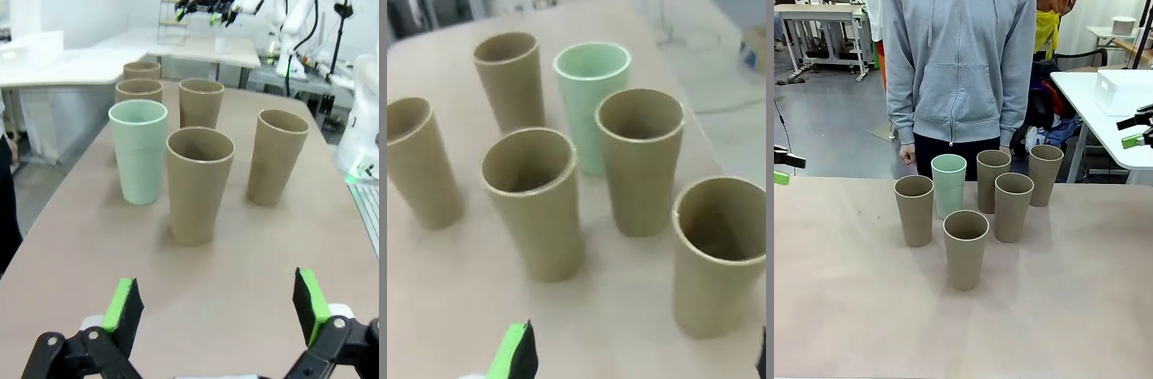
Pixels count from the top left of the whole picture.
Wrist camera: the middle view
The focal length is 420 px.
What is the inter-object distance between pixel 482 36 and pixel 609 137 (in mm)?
665

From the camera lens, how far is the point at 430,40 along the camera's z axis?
948 millimetres

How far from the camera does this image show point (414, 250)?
517 millimetres

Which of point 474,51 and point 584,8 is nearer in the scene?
point 474,51

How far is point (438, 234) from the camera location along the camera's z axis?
0.531 metres

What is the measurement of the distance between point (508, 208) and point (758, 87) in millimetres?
2255

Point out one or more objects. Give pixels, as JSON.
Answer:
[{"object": "green cup", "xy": [592, 95]}]

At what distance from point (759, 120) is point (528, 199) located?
198.6cm

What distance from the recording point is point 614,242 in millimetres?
490

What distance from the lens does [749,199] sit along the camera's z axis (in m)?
0.321

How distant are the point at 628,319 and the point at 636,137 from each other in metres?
0.195

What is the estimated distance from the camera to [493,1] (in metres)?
2.990

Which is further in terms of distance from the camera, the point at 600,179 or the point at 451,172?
the point at 600,179

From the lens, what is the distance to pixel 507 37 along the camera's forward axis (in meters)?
0.549

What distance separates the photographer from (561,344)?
16.07 inches

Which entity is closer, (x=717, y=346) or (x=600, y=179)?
(x=717, y=346)

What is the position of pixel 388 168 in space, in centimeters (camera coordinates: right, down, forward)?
(-21.2, -2.6, 44.0)

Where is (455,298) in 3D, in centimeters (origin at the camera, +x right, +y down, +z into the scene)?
(-14.3, 12.4, 46.1)
